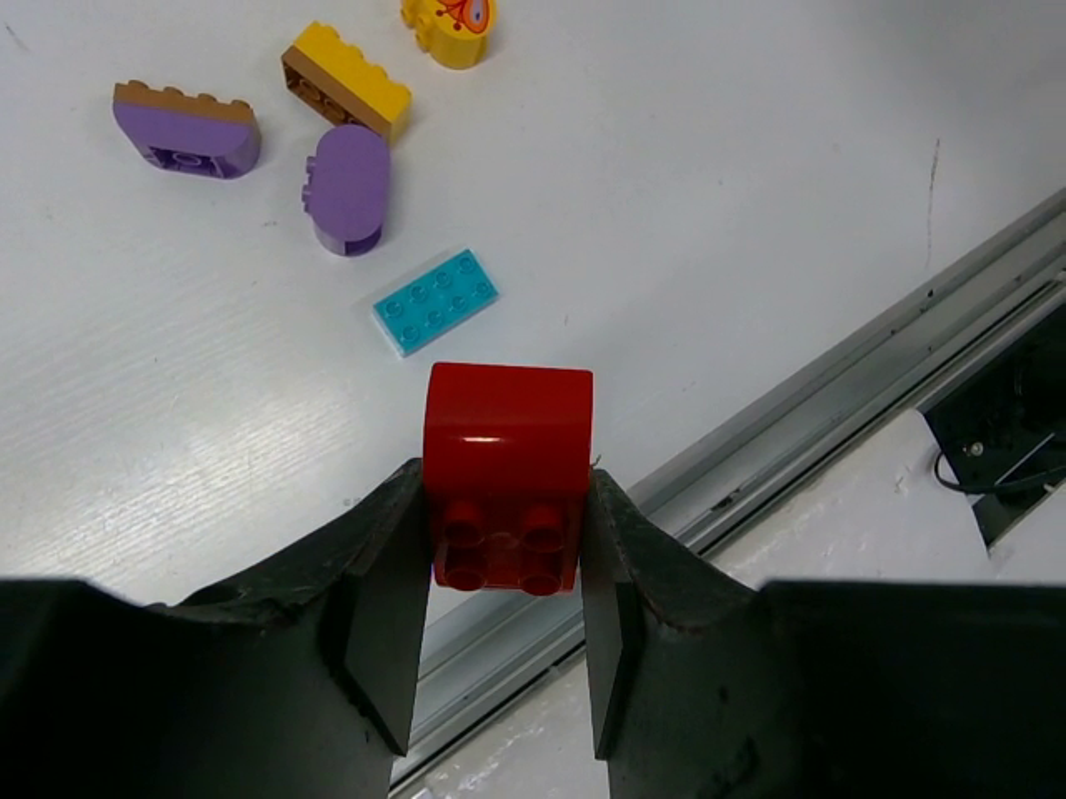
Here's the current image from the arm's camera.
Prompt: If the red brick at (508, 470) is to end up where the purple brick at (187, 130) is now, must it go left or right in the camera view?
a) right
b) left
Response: b

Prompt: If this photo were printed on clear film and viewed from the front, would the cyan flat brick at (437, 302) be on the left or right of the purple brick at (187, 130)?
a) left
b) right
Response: b

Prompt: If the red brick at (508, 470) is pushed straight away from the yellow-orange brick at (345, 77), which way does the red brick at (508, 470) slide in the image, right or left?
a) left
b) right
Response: b

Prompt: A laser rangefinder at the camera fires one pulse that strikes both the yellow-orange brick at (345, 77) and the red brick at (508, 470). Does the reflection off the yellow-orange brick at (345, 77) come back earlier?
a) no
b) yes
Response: a

